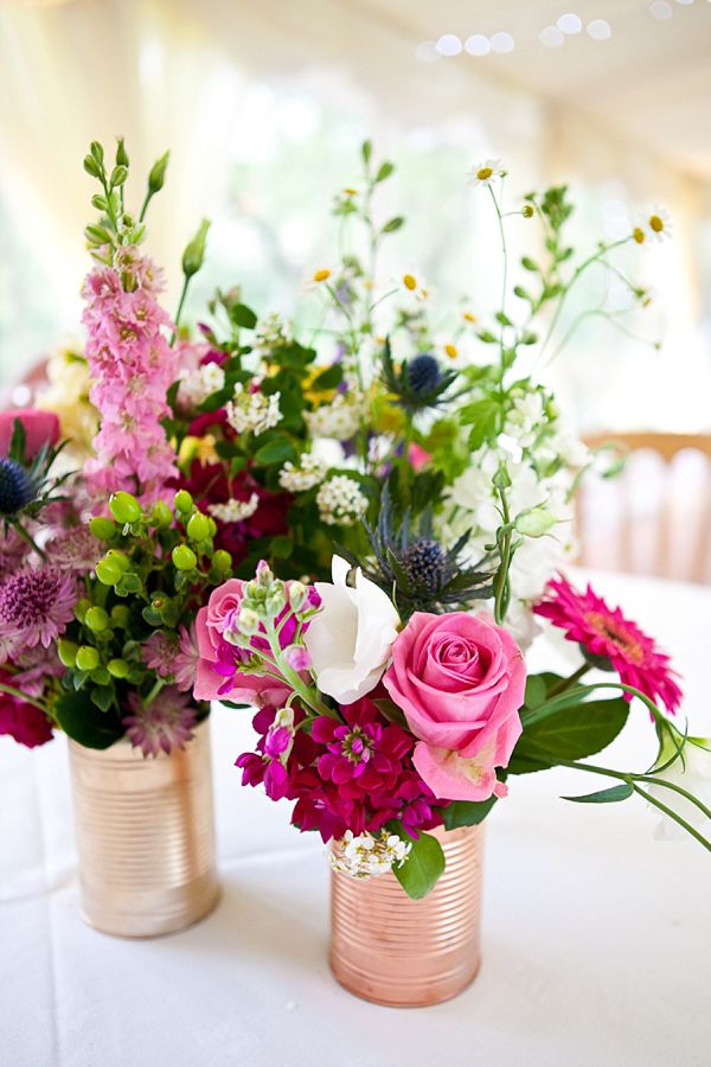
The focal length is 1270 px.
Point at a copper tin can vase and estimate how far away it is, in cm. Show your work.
Position in the image: (145, 836)
Edges: (140, 751), (147, 935)
Span in pixels = sqrt((147 - 140)^2 + (935 - 751)^2) = 184 px
True span: about 10.3 cm
Distance from the camera = focal length * true span / span in pixels = 1270 * 10.3 / 184 = 71.1 cm
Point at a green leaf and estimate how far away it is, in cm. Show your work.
Position in the image: (568, 734)
Edges: (508, 765), (628, 708)
Span in pixels = sqrt((628 - 508)^2 + (765 - 708)^2) = 133 px
True span: about 6.8 cm
Distance from the camera = focal length * true span / span in pixels = 1270 * 6.8 / 133 = 64.9 cm
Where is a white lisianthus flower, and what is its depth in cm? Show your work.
Position in the image: (351, 634)
Edges: (346, 703), (356, 568)
Span in pixels = sqrt((356 - 346)^2 + (703 - 568)^2) = 135 px
True span: about 6.1 cm
Distance from the camera = focal length * true span / span in pixels = 1270 * 6.1 / 135 = 57.4 cm
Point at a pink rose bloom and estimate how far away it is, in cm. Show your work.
Position in the image: (459, 700)
Edges: (447, 614), (473, 799)
Span in pixels = sqrt((473 - 447)^2 + (799 - 614)^2) = 187 px
True span: about 8.2 cm
Distance from the camera = focal length * true span / span in pixels = 1270 * 8.2 / 187 = 55.7 cm
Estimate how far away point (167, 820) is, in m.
0.70
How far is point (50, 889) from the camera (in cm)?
77.9
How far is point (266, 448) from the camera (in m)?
0.67
